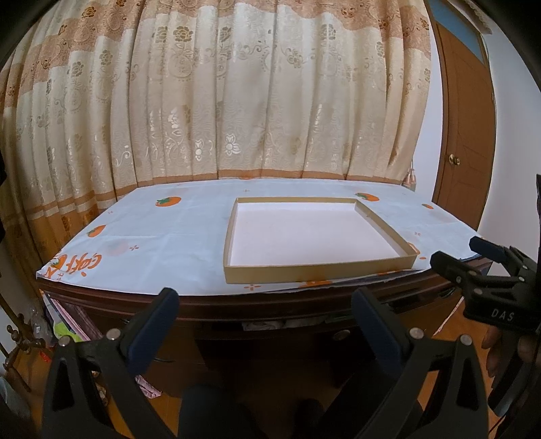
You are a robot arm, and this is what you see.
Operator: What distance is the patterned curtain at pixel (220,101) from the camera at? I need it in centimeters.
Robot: 60.5
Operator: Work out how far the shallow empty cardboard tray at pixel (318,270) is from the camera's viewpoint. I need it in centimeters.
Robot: 26.4
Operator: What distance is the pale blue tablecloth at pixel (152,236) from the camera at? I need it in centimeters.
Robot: 37.1
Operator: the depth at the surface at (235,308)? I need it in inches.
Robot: 9.6
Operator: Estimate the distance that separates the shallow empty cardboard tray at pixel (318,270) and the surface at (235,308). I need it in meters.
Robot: 0.118
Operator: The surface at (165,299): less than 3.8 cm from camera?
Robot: no
